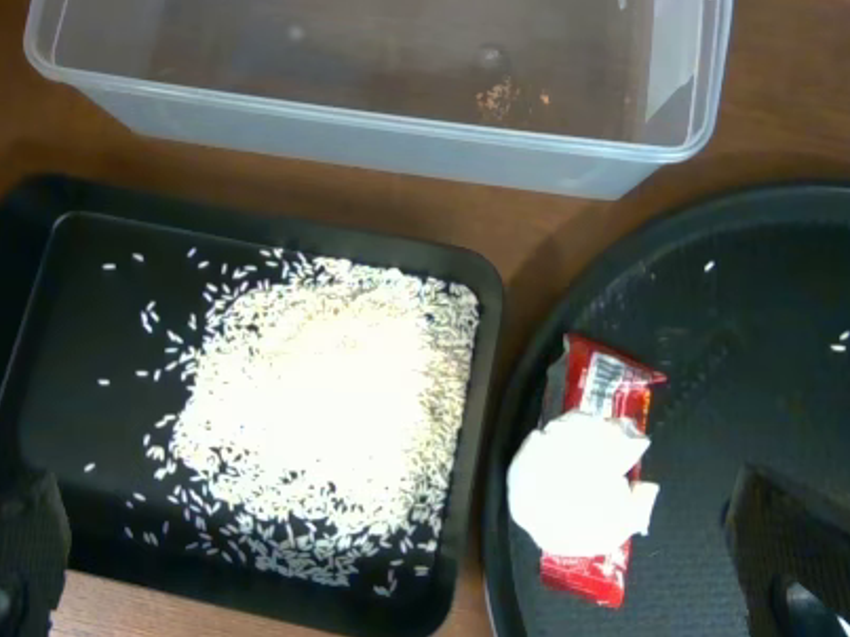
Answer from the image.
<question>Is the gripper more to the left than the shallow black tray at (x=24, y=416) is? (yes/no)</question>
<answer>no</answer>
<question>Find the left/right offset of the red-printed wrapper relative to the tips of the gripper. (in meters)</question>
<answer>0.095 meters to the right</answer>
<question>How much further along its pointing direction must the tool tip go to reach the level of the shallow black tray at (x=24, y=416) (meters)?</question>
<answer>0.226 meters</answer>
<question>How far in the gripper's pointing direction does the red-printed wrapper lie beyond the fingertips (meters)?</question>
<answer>0.198 meters</answer>
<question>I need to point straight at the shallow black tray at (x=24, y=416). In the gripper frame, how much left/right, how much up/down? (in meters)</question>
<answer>0.207 meters to the left; 0.167 meters down</answer>
